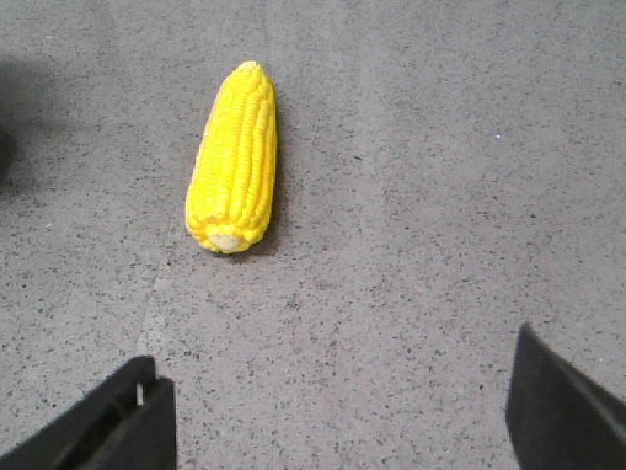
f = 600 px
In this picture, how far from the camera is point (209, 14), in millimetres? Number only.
583

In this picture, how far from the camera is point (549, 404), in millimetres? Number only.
96

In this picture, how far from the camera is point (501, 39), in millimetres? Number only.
536

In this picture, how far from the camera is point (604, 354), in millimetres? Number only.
328

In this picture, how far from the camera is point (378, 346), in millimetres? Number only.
336

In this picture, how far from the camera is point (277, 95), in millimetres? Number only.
495

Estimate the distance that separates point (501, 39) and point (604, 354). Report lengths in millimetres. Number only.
316

